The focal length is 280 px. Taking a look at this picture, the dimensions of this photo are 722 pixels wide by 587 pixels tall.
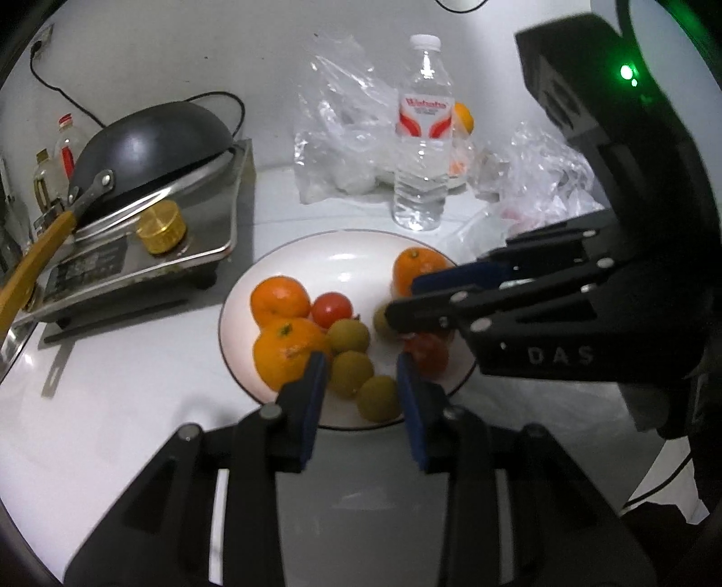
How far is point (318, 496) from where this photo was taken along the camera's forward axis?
0.113 metres

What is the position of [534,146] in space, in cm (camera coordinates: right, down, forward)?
(21.9, -18.1, 25.8)

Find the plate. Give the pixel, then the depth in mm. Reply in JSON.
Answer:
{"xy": [343, 253], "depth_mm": 239}

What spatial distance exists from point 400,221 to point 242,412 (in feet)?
0.844

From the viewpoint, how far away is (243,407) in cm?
15.3

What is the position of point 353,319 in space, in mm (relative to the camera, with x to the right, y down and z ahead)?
(-3, 17, 167)

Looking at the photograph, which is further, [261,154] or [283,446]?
[261,154]

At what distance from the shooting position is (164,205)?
15.9 centimetres

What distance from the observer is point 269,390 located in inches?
5.35

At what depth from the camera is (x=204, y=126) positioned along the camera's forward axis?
294 mm

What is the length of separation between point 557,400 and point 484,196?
13.56 inches

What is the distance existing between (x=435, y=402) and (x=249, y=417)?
5.9 centimetres

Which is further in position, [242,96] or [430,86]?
[242,96]

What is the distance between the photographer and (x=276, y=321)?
0.146 m

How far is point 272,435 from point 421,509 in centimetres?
9.6

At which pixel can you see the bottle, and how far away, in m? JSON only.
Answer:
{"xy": [422, 135], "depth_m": 0.239}

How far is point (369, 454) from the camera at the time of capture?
0.132 metres

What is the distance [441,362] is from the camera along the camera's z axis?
0.484 ft

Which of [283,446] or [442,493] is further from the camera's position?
[442,493]
